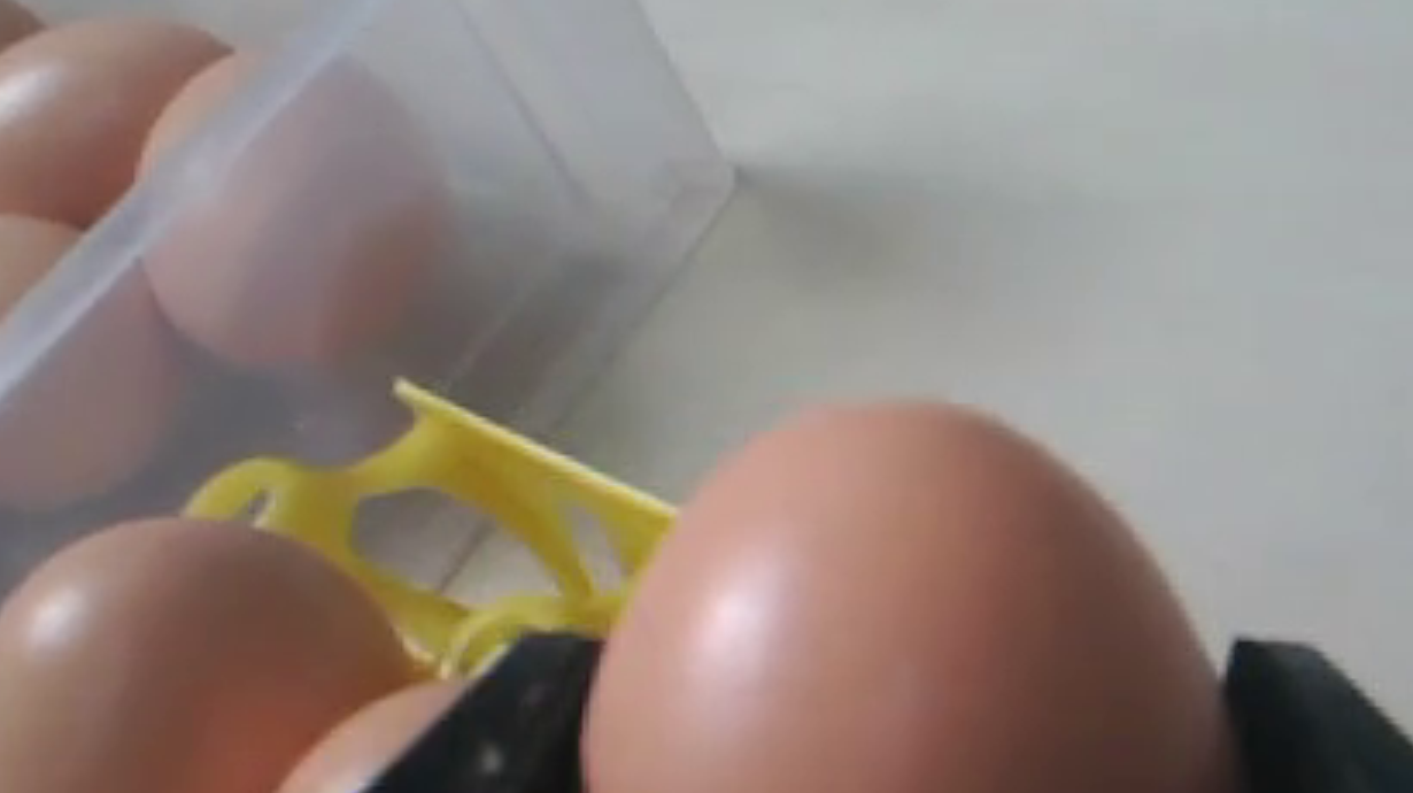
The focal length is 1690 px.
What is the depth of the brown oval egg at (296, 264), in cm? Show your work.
Physical size ≈ 3.7 cm
Edge pixels: (296, 98), (296, 367)
Apparent size = 367 - 98 = 269 px
Distance = focal length · physical size / apparent size = 1690 · 3.7 / 269 = 23.2 cm
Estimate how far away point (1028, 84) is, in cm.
28.3
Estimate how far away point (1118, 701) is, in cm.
9.4
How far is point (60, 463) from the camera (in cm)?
20.4
